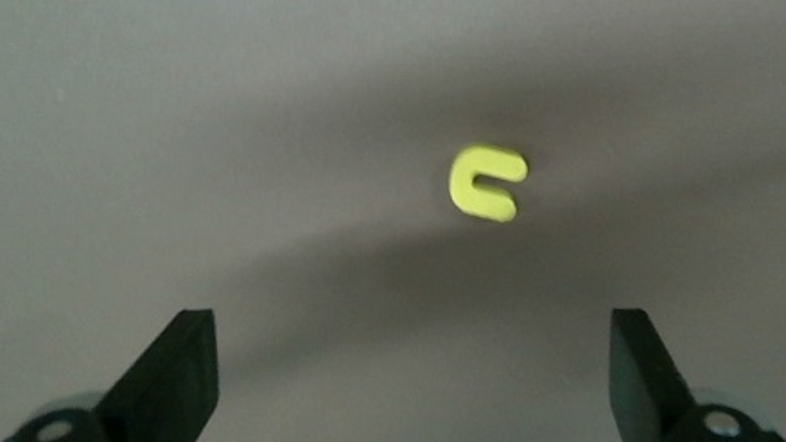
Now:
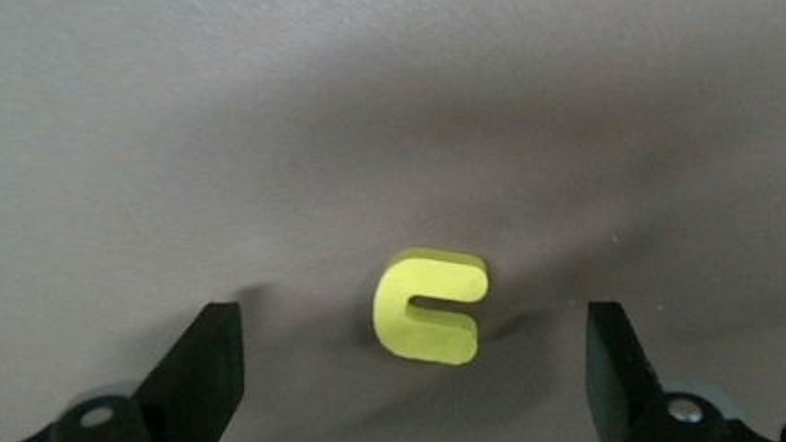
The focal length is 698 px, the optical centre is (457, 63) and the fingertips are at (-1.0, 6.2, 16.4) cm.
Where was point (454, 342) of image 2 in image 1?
[501, 207]
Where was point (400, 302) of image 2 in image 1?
[468, 176]
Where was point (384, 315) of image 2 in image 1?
[458, 184]
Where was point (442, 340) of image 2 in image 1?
[493, 205]
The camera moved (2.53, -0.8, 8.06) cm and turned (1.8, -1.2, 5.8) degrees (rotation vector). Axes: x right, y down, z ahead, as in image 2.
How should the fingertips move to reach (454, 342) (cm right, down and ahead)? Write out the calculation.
Match in image 1: (501, 207)
Lens distortion: small
Corrected for the turn = (501, 207) rotated by (-1.8, 1.2, -5.8) degrees = (532, 224)
Shift in y = 224 - 342 = -118 px
Pixels from centre = 224 - 63 = 161 px
Depth = (focal length * move down - pixels from centre * move ahead) / shift = (698 * (-0.8) - 161 * 8.06) / (-118) = (-558.4 - 1297.66) / (-118) = -1856.06 / (-118) = 15.7 cm
Right of the camera = (x - centre x) * depth / focal length = (454 - 457) * 15.7 / 698 = -0.1 cm
Down from the camera = (y - centre y) * depth / focal length = (342 - 63) * 15.7 / 698 = 6.3 cm
From the fingertips = (right, down, depth) - fingertips = (-0.1, 6.3, 15.7) - (-1.0, 6.2, 16.4) = (0.9, 0.1, -0.7) cm
If I closed now, would that point be between the fingertips? yes
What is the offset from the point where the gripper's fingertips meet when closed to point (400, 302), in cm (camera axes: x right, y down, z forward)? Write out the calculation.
Match in image 1: (468, 176)
Lens distortion: small
Corrected for the turn = (468, 176) rotated by (-1.8, 1.2, -5.8) degrees = (495, 196)
Shift in y = 196 - 302 = -106 px
Pixels from centre = 196 - 63 = 133 px
Depth = (focal length * move down - pixels from centre * move ahead) / shift = (698 * (-0.8) - 133 * 8.06) / (-106) = (-558.4 - 1071.98) / (-106) = -1630.38 / (-106) = 15.4 cm
Right of the camera = (x - centre x) * depth / focal length = (400 - 457) * 15.4 / 698 = -1.3 cm
Down from the camera = (y - centre y) * depth / focal length = (302 - 63) * 15.4 / 698 = 5.3 cm
From the fingertips = (right, down, depth) - fingertips = (-1.3, 5.3, 15.4) - (-1.0, 6.2, 16.4) = (-0.3, -0.9, -1.0) cm
If I closed now, would that point be between the fingertips? maybe
